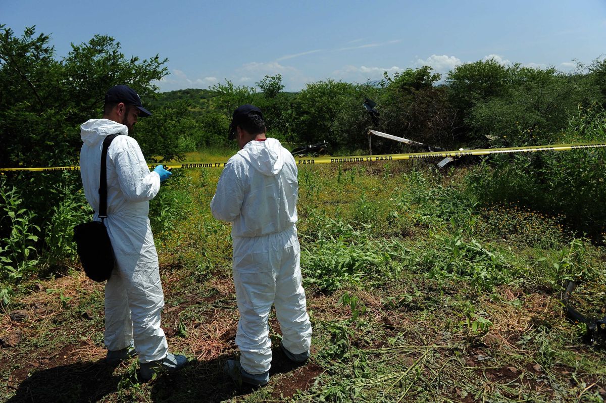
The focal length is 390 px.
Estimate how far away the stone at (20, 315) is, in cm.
371.7
